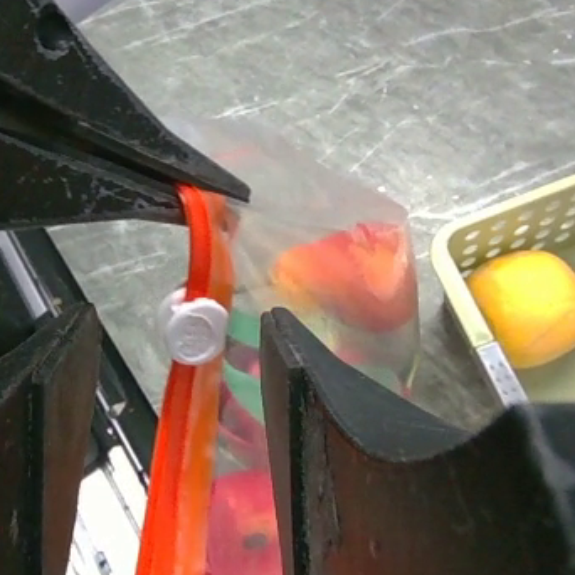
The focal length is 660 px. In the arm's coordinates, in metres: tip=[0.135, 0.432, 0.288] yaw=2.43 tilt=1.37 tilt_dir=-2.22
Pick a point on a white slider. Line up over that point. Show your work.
White slider: at (194, 330)
Going straight down, the gripper lands at: (190, 313)
Gap right in the picture: about 0.001 m
Gap up in the picture: about -0.004 m
Picture right, in the arm's axes = (cos(yaw), sin(yaw)) = (cos(2.43), sin(2.43)) = (-0.757, 0.653)
Picture up, in the arm's axes = (-sin(yaw), cos(yaw)) = (-0.653, -0.757)
Move = gap right * picture right + gap up * picture up = 0.001 * (-0.757, 0.653) + (-0.004) * (-0.653, -0.757) = (0.002, 0.004) m
Goal = tip + move = (0.135, 0.432) + (0.002, 0.004) = (0.137, 0.436) m
Length of the move = sqrt(0.002^2 + 0.004^2) = 0.004 m
Lined up before moving (within 0.02 m)? 0.004 < 0.02, so yes
